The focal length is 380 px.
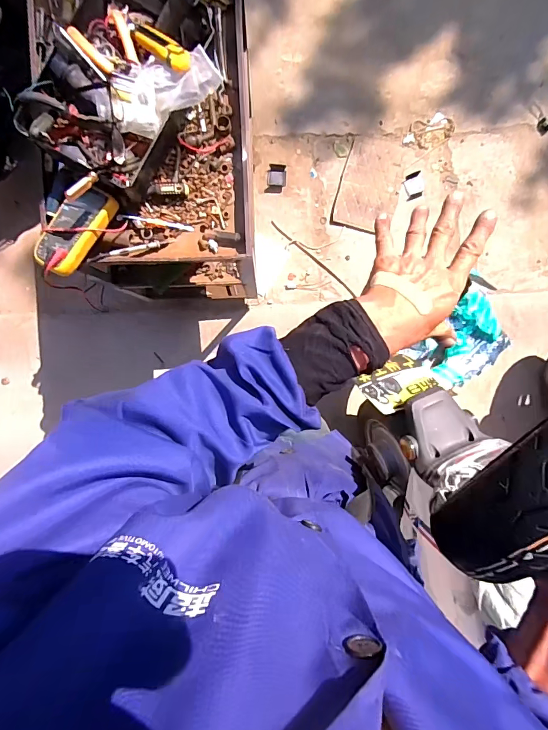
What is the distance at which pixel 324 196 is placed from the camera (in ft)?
4.55

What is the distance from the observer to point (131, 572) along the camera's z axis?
0.593 feet

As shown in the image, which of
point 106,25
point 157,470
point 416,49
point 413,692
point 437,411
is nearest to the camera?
point 413,692

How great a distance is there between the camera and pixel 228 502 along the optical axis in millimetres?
271

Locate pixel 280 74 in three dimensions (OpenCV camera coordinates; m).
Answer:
(0.022, -1.018, 1.345)

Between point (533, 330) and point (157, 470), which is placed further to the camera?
point (533, 330)

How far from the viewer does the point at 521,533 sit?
303mm

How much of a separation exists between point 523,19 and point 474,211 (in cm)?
64.8

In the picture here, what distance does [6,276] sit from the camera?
1371 mm

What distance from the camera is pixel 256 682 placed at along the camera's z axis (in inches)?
6.61

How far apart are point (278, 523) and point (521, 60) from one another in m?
1.78

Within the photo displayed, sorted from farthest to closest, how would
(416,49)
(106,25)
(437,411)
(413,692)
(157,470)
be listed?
(416,49) → (437,411) → (106,25) → (157,470) → (413,692)

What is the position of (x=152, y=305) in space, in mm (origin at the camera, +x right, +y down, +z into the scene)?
(-441, -217, 1393)

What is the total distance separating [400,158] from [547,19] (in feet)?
2.17

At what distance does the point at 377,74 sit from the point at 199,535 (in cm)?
162.8

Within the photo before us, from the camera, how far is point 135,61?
0.67 m

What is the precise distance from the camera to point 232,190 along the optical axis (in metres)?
0.77

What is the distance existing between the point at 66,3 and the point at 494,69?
4.451 feet

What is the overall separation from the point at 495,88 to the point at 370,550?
5.457 feet

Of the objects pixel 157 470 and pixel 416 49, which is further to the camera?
pixel 416 49

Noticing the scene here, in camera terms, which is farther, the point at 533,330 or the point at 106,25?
the point at 533,330

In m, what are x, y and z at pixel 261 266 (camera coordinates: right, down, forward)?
(-0.044, -0.361, 1.407)

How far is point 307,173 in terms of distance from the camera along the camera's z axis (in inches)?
54.40
